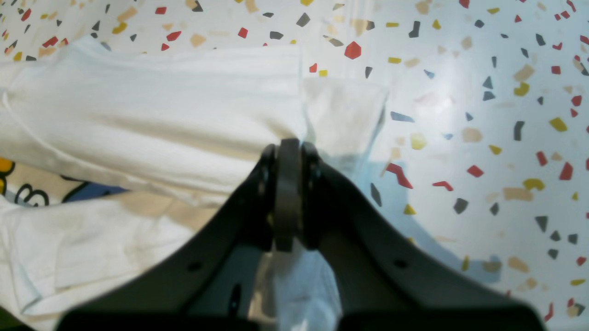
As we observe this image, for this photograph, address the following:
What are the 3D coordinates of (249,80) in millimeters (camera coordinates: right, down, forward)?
(-31, -58, 169)

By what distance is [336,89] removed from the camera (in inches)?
7.01

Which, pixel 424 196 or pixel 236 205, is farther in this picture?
pixel 424 196

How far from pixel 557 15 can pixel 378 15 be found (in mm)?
140

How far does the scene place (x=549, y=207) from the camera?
0.161 metres

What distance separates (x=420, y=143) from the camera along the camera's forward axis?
0.579ft

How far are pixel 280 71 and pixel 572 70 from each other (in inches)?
8.46

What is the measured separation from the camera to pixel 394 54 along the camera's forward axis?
0.635ft

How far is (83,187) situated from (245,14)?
6.94 inches

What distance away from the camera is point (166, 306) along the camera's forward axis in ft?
0.150

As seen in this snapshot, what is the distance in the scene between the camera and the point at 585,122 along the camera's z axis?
173 mm

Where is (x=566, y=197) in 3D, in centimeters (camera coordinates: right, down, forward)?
(17.7, 2.1, 16.2)

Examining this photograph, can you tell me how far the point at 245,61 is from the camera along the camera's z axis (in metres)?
0.177

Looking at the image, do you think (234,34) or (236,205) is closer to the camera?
(236,205)

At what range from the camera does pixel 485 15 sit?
0.197 metres

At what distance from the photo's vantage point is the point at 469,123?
17.7 centimetres

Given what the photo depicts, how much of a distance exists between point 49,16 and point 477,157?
363 mm

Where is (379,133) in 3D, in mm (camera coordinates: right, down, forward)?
(60, -23, 179)

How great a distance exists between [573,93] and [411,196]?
0.143m

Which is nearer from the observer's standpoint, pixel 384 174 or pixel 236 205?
pixel 236 205

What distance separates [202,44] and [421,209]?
0.206 m
